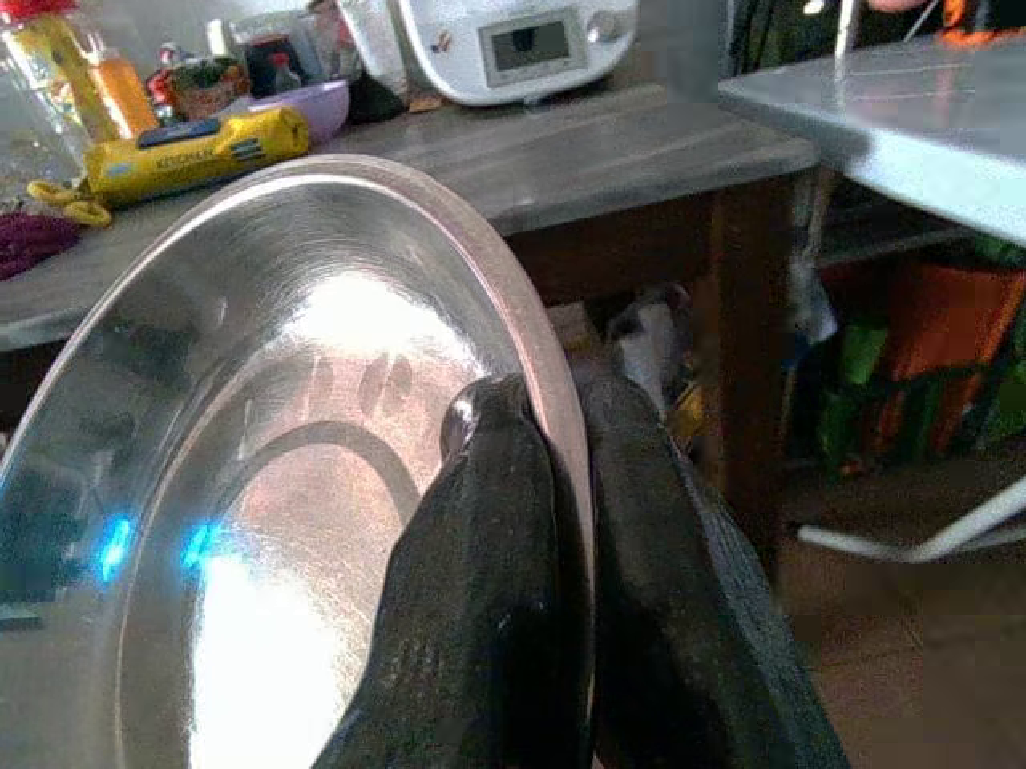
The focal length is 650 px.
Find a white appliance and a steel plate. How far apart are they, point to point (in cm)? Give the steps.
White appliance: at (486, 52), depth: about 78.3 cm
Steel plate: at (218, 465), depth: about 16.8 cm
Gap across the image: about 41.8 cm
Depth gap = 78.3 - 16.8 = 61.5 cm
Total distance = sqrt(gap across the image^2 + depth gap^2) = sqrt(41.8^2 + 61.5^2) = 74.4 cm
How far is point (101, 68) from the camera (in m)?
0.816
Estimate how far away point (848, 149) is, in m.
0.504
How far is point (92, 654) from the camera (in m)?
0.157
